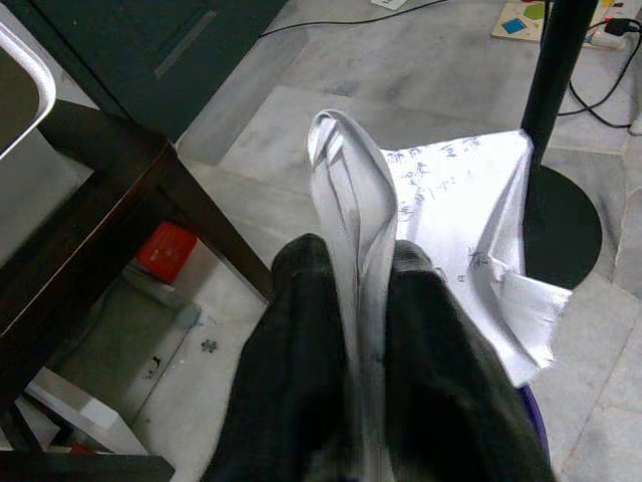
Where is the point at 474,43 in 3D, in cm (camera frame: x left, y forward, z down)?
(-36.0, 95.0, -45.6)

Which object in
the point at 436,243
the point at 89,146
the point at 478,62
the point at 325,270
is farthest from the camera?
the point at 478,62

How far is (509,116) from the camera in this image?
833 mm

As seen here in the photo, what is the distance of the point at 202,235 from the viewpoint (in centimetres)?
53.0

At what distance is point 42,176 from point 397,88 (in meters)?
0.767

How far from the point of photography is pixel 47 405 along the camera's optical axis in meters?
0.627

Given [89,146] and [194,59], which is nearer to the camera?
[89,146]

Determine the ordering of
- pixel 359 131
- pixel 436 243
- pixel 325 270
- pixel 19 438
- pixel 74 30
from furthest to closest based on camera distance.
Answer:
pixel 74 30
pixel 19 438
pixel 436 243
pixel 359 131
pixel 325 270

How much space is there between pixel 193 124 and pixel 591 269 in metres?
0.927

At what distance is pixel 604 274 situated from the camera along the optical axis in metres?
0.665

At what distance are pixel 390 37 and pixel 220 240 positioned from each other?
2.502ft

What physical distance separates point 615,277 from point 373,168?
0.747 m

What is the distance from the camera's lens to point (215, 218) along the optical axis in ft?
1.718

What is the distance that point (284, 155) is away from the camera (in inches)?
36.35

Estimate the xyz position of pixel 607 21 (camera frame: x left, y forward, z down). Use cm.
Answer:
(-60.0, 85.3, -45.4)

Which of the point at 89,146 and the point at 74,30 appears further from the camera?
the point at 74,30

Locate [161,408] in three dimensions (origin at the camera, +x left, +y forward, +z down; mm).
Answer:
(296, 742, 314)

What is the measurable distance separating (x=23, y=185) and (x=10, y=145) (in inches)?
3.31

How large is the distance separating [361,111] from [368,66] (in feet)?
0.488

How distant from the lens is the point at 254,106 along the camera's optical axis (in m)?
1.018

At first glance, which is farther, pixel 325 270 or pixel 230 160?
pixel 230 160

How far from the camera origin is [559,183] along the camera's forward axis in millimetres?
726

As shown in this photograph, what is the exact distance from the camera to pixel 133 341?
2.637ft
